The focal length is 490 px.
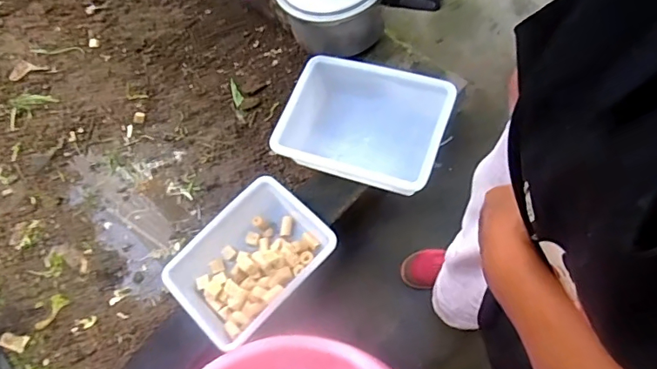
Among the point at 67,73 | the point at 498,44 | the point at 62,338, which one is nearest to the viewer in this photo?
the point at 62,338

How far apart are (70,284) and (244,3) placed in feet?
3.272

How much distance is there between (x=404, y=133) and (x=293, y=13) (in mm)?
398

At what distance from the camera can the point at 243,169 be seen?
139.7 centimetres

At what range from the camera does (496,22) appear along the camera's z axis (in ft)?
4.852

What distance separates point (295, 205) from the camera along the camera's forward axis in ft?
3.688

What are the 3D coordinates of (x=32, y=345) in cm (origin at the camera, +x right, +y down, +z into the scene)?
(-74.8, 40.8, 125.2)

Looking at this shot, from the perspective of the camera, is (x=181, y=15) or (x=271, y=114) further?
(x=181, y=15)

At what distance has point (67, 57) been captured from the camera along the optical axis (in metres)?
1.693

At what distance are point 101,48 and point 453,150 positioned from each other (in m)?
1.228

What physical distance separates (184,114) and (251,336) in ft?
2.606

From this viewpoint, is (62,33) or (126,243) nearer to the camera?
(126,243)

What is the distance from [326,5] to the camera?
1.159 meters

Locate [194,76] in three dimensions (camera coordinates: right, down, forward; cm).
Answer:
(-42.5, -34.4, 155.8)

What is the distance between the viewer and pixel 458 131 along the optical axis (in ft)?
4.410

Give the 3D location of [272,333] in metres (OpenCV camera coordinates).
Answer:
(-0.110, 0.295, 0.978)

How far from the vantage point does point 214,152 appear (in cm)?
143.3

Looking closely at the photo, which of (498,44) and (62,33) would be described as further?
(62,33)

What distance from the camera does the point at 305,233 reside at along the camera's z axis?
3.632 feet

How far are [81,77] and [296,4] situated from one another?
0.906 meters

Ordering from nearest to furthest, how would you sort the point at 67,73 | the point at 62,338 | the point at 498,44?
the point at 62,338, the point at 498,44, the point at 67,73

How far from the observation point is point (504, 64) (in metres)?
1.408

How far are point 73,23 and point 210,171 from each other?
851mm
